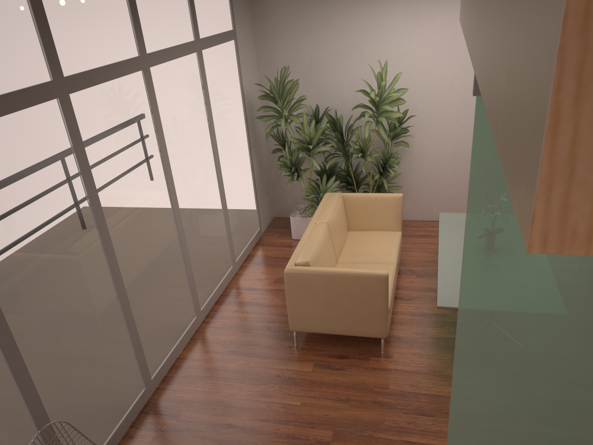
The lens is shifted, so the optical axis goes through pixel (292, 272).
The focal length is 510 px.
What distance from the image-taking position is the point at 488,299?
5.43 ft

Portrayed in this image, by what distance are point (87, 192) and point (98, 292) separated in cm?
68

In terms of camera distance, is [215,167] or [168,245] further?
[215,167]

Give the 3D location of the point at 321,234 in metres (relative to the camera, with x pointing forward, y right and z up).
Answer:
(4.71, 0.27, 0.35)

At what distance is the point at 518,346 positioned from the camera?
171 centimetres

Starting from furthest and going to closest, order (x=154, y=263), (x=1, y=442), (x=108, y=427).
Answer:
1. (x=154, y=263)
2. (x=108, y=427)
3. (x=1, y=442)

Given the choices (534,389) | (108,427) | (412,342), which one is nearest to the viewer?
(534,389)

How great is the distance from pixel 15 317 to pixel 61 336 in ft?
1.31

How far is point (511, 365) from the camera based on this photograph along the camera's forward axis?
176cm

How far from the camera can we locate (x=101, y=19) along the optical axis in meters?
3.38

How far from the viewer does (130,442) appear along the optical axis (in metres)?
3.80

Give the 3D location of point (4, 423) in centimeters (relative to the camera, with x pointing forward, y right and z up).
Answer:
(276, -156, -82)

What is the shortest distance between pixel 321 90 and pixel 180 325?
342 centimetres

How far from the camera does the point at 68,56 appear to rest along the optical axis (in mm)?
3099

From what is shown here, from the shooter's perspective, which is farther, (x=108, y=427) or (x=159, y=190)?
(x=159, y=190)

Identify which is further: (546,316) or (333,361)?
(333,361)

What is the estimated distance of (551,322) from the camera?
1.64m

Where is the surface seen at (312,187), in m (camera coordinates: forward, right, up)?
(6.21, 0.24, 1.03)

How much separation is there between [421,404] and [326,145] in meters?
3.20

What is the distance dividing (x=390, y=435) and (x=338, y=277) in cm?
128

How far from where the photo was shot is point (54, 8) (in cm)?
296

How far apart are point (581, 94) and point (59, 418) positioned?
134 inches

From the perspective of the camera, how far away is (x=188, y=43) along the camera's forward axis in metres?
4.55
